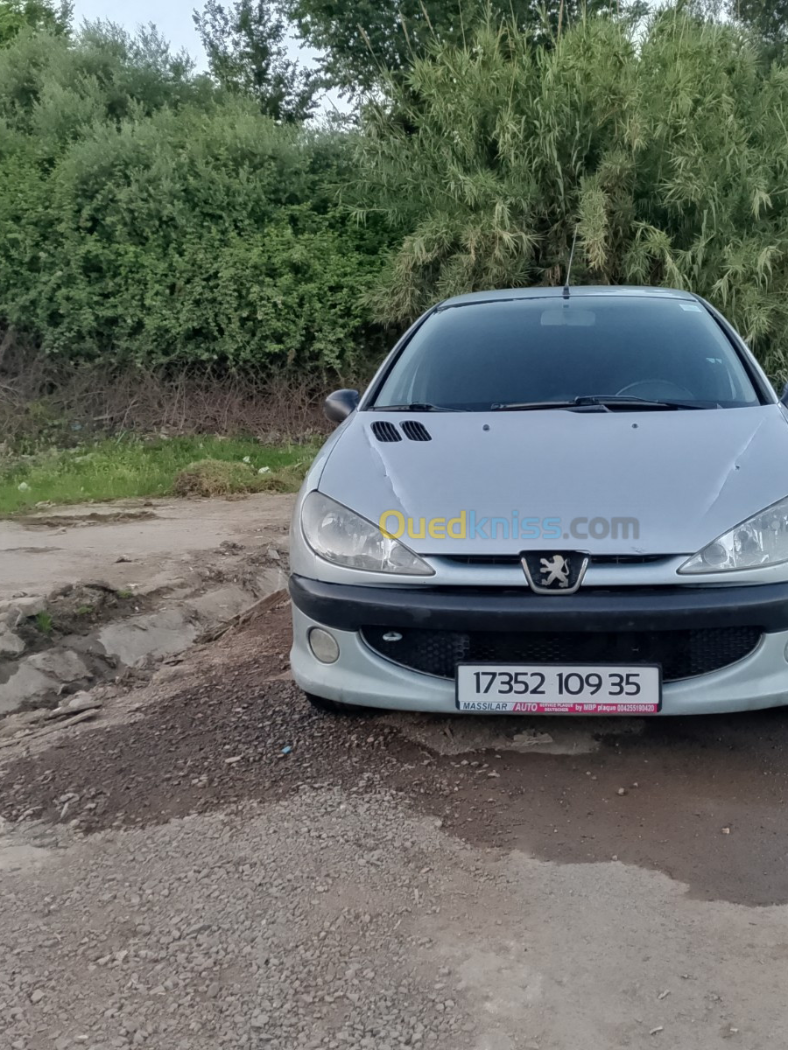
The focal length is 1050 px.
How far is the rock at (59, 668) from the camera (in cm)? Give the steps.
Edges: (26, 658), (91, 675)
Real size ≈ 29.1 cm
Size in the image = √((91 − 26)² + (675 − 658)²) = 67 px
Distance = focal length × real size / size in the image = 1050 × 29.1 / 67 = 456.0 cm
